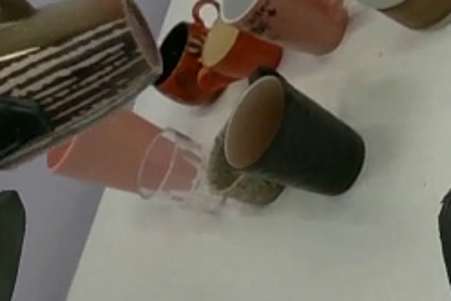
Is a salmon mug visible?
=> Yes.
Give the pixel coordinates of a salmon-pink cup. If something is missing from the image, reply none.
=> 98,151
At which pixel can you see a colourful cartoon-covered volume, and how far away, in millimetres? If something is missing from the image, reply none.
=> none
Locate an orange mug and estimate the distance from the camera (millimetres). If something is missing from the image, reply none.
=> 211,60, 631 mm
